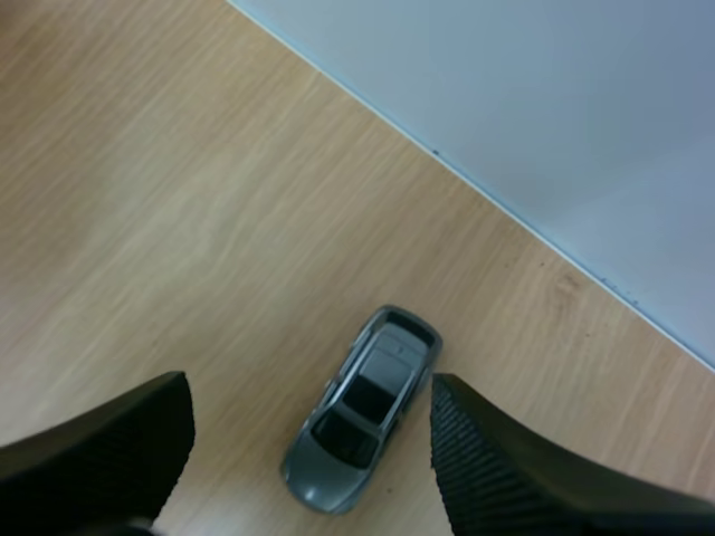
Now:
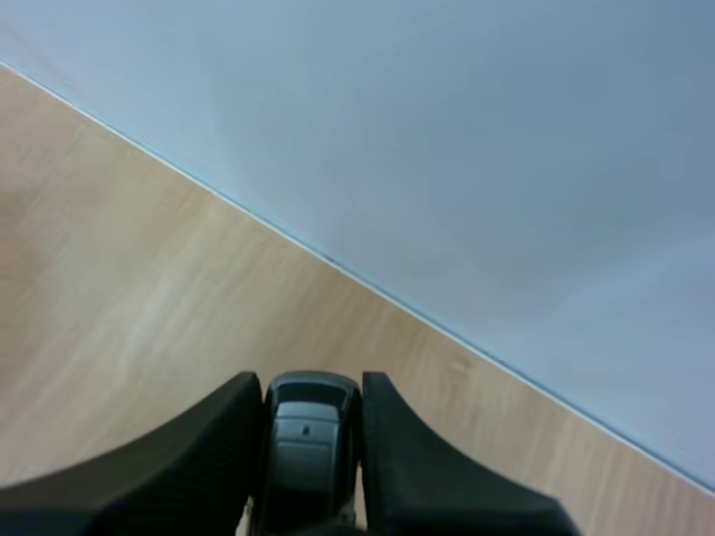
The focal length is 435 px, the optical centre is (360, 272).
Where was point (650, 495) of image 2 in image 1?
hidden
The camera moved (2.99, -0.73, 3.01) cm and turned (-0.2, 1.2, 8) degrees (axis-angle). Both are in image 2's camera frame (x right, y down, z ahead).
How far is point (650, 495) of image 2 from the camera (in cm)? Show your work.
Same point in image 1: hidden, so can't triangulate
Depth ≈ 29.4 cm
